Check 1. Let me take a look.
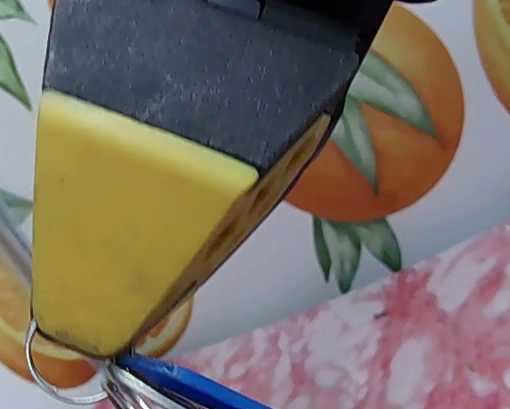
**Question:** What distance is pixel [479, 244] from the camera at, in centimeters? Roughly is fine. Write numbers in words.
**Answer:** Sixty-three centimetres.

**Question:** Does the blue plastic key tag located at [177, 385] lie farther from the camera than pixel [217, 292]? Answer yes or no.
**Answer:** No.

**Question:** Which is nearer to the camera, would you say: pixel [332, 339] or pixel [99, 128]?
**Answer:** Pixel [99, 128].

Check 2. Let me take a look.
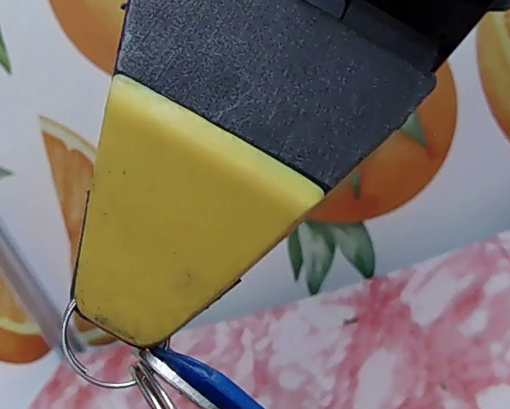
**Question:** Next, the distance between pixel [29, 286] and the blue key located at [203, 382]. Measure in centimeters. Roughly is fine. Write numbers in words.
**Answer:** Eighty centimetres.

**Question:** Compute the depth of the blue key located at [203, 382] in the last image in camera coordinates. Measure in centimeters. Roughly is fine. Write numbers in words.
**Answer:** Ten centimetres.

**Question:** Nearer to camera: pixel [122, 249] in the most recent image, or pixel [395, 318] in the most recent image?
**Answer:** Pixel [122, 249] in the most recent image.

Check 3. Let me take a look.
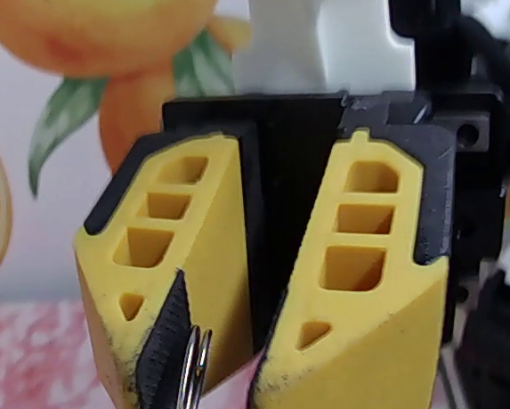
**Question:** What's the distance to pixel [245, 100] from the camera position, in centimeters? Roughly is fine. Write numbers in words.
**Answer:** Fifteen centimetres.

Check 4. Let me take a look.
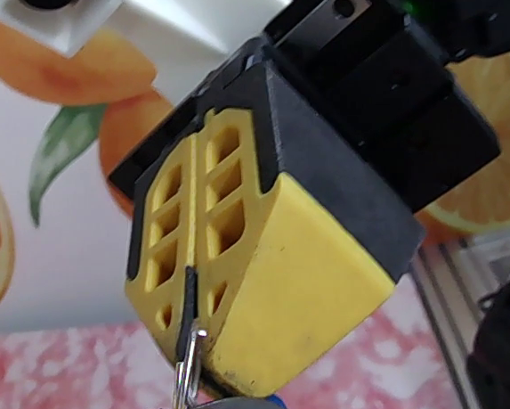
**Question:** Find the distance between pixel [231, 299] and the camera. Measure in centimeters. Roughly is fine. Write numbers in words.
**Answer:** Eleven centimetres.

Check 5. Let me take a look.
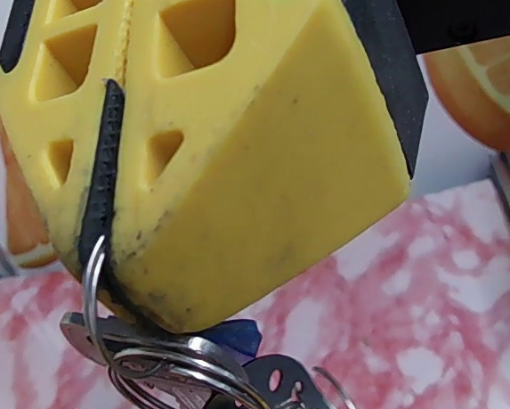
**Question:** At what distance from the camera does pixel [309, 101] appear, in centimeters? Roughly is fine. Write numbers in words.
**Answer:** Six centimetres.

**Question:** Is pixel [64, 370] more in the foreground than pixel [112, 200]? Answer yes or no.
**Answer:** No.

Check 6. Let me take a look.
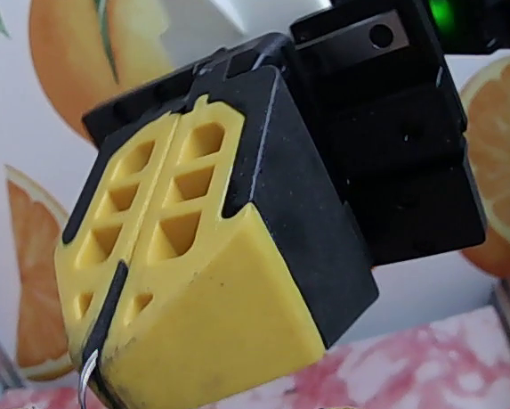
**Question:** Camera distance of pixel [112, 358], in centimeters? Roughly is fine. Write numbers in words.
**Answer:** Ten centimetres.

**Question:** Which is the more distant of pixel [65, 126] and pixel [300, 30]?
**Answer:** Pixel [65, 126].

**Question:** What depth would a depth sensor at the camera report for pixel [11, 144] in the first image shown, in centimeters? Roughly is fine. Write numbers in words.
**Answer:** Seventy-eight centimetres.

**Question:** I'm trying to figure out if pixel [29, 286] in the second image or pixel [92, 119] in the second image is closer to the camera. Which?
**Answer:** Pixel [92, 119] in the second image.

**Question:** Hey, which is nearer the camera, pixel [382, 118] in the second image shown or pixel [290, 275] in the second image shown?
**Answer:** Pixel [382, 118] in the second image shown.

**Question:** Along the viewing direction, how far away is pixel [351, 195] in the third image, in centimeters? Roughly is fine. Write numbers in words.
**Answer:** Eleven centimetres.

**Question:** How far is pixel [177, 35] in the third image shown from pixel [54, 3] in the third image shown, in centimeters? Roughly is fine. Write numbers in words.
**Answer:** Fifteen centimetres.

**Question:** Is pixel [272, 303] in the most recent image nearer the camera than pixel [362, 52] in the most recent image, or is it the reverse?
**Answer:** Pixel [272, 303] in the most recent image.

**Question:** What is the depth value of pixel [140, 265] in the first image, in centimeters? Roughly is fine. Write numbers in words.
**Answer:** Nine centimetres.

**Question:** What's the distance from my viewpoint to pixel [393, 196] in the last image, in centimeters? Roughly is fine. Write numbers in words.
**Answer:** Fifteen centimetres.

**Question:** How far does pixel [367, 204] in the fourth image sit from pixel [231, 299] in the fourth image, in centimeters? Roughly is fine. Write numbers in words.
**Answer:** Four centimetres.

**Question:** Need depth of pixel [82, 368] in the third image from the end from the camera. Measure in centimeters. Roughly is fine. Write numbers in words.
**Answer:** Sixty-eight centimetres.

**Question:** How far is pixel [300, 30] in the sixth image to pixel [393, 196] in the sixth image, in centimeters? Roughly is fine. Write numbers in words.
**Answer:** Five centimetres.

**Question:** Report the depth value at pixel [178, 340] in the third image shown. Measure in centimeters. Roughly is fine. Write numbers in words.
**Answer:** Ten centimetres.

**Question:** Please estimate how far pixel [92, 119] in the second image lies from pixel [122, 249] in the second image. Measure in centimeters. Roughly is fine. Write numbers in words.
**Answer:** Sixty-six centimetres.

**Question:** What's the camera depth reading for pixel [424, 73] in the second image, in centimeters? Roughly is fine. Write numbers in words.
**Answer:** Ten centimetres.

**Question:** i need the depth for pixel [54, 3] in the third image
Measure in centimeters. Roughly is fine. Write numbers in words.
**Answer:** Sixty-two centimetres.

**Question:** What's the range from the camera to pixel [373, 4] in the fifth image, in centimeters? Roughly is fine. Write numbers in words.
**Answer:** Seven centimetres.

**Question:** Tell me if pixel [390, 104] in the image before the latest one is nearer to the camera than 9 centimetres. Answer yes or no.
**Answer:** Yes.

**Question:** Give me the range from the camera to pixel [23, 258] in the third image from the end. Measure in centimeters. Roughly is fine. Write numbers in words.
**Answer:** Seventy-six centimetres.

